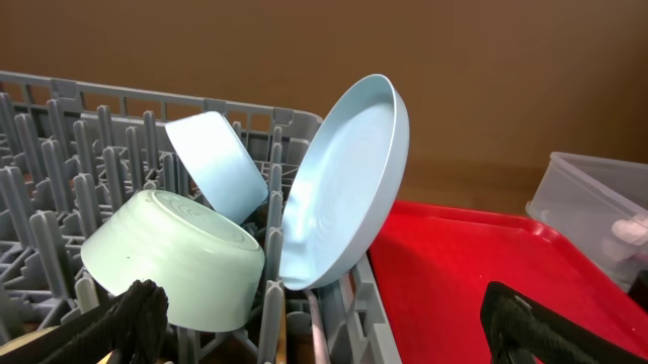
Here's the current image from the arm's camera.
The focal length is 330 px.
Operator: Along the approach axis, how far is the pale green bowl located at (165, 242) ahead of the jaws? Use a full sentence.
Robot: Projected onto the approach axis, the distance from the fingertips to the pale green bowl comes to 77 mm.
Operator: From the tips of the fingers, how far forward along the approach axis is the plate located at (351, 168)? Use a full sentence.
Robot: The gripper's remaining advance to be level with the plate located at (351, 168) is 204 mm.
Operator: lateral offset of the plate located at (351, 168) from the end effector's fingertips. Use a full sentence.
Robot: In the left-right direction, the plate located at (351, 168) is displaced from the claw by 25 mm right.
